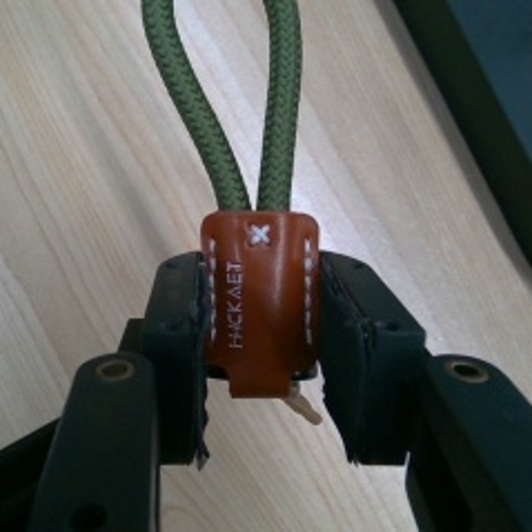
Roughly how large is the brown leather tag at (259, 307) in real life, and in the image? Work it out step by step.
Actual size ~ 3.2 cm
Endpoints: (259, 212), (259, 397)
Size in pixels = 397 - 212 = 185 px
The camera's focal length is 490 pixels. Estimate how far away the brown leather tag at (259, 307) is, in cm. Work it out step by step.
Distance = focal length * actual size / size in pixels = 490 * 3.2 / 185 = 8.5 cm
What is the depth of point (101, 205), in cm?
19.8
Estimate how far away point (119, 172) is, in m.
0.199
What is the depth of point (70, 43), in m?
0.201
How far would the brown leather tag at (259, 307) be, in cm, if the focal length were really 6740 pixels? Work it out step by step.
Distance = focal length * actual size / size in pixels = 6740 * 3.2 / 185 = 116.6 cm
